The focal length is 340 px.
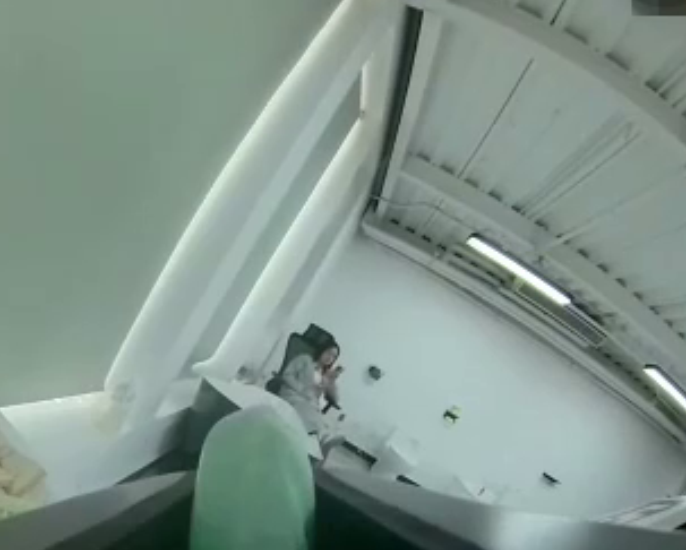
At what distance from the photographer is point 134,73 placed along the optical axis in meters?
0.59

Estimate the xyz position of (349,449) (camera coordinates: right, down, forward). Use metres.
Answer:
(0.143, 2.010, 3.728)

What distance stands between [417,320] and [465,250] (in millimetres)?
953

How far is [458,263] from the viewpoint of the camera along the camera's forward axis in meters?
3.96

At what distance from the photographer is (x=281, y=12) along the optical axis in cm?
98.9

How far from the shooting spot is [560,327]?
146.22 inches

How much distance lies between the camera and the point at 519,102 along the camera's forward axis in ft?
6.57

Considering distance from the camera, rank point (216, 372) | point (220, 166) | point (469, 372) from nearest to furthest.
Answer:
point (220, 166) < point (216, 372) < point (469, 372)

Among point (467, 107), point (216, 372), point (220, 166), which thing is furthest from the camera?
point (467, 107)

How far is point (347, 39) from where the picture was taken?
131.2 centimetres

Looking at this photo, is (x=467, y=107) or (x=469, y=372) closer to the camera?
(x=467, y=107)

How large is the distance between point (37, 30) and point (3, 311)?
56.9 centimetres

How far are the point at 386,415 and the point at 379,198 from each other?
2.43 meters

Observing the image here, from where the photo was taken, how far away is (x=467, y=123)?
2.40m

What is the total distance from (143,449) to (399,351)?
10.423ft

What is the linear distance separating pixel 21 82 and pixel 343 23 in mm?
1325

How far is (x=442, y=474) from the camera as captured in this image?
3567mm

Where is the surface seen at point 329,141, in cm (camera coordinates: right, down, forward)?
(-6.1, -79.6, 200.5)

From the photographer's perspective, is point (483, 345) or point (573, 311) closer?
point (573, 311)

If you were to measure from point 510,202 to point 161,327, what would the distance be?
2897 millimetres

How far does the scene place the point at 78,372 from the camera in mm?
836

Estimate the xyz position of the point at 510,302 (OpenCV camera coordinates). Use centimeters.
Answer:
(189.5, 28.0, 384.2)

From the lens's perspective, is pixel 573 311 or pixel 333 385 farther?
pixel 573 311
